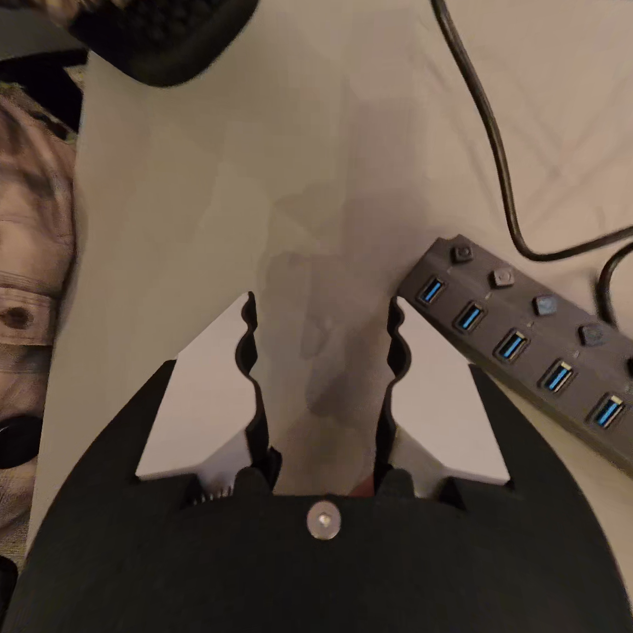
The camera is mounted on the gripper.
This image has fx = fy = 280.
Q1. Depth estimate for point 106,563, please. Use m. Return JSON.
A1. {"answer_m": 0.047}

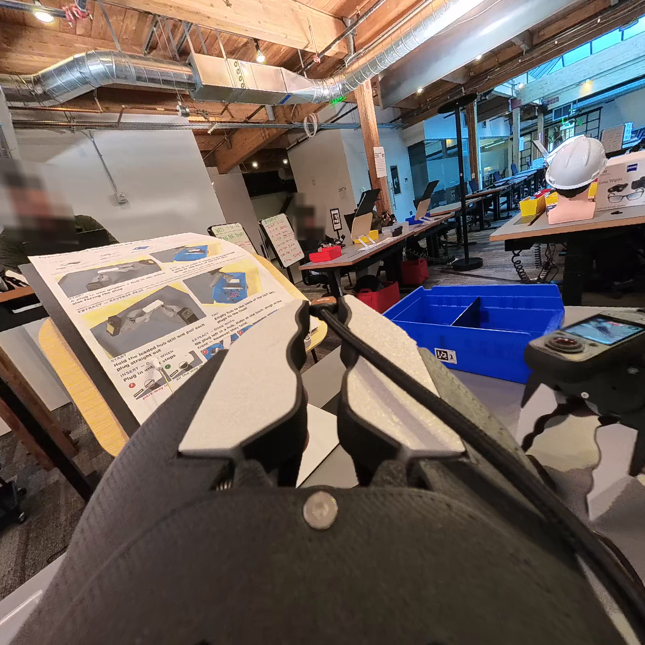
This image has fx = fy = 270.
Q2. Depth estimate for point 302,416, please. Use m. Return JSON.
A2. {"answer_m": 0.076}

